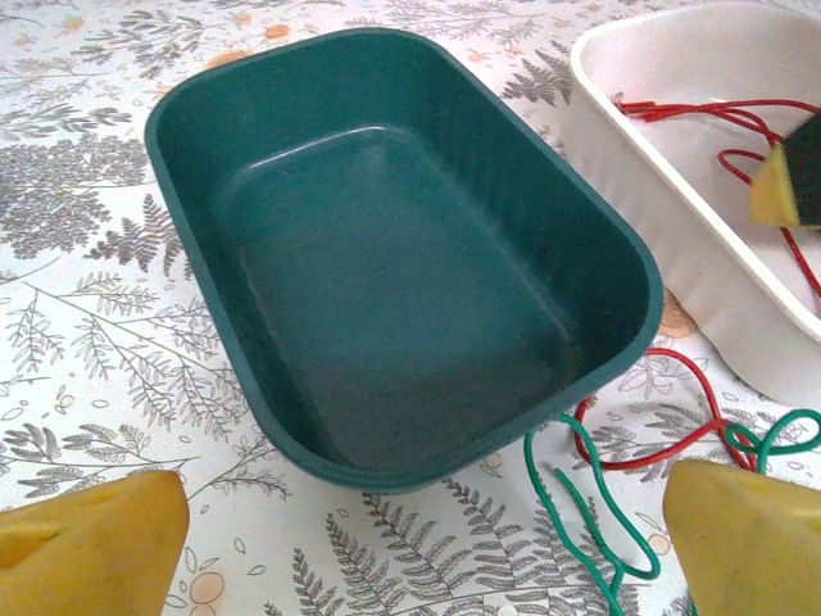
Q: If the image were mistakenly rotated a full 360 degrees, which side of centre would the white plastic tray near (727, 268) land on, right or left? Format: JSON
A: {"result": "right"}
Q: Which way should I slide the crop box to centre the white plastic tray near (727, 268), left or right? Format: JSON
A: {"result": "right"}
